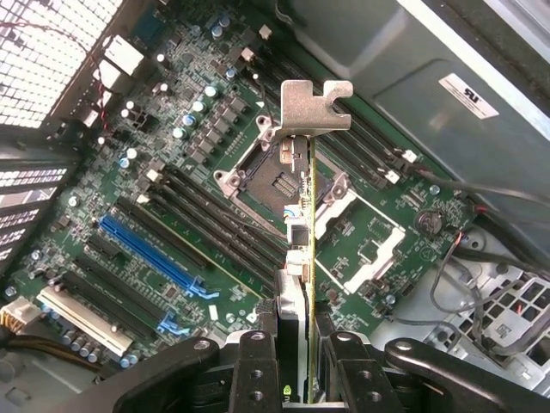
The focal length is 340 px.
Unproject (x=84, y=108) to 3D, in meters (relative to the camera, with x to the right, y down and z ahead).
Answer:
(-0.144, -0.077, 0.255)

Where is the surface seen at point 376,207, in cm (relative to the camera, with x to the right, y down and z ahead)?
(8.6, -0.3, 28.4)

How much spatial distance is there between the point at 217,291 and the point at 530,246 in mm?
276

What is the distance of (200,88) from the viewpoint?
10.51 inches

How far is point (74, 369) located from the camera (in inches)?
11.46

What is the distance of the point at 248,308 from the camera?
0.973ft

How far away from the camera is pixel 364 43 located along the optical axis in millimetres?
199

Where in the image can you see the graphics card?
[302,245]

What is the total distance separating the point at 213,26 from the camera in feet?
0.853

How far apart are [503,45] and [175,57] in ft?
0.730

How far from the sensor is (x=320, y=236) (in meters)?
0.273

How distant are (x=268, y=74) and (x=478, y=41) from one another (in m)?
0.168

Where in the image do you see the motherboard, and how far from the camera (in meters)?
(171,172), 0.271 meters

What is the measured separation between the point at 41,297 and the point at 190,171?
6.38 inches

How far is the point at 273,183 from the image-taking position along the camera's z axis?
0.909ft

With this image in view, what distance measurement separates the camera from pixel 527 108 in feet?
0.419

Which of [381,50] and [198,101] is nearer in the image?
[381,50]

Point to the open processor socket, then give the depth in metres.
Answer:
(258, 168), 0.275 metres

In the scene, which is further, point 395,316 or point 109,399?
point 395,316

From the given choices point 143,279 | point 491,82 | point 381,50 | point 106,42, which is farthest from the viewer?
point 143,279
